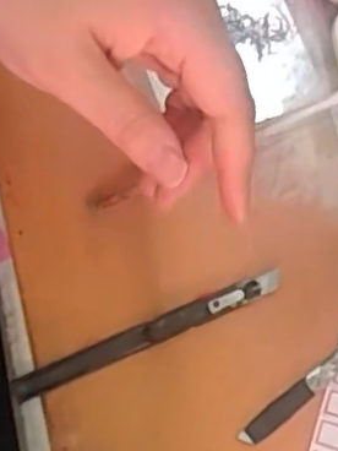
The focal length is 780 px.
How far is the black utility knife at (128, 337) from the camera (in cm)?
37.9
